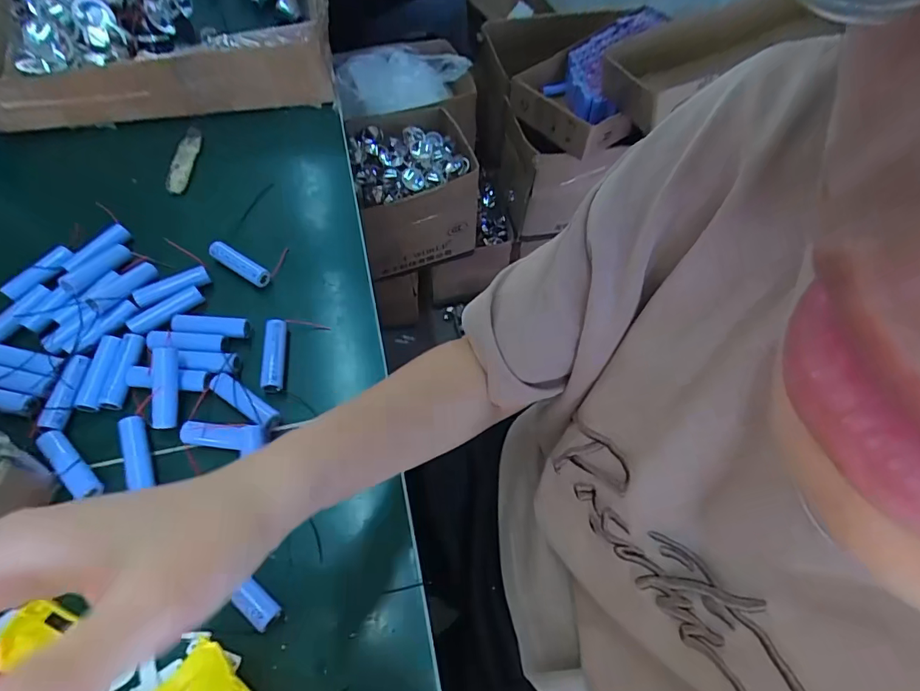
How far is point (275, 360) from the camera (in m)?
0.41
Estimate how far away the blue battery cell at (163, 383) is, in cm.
39.0
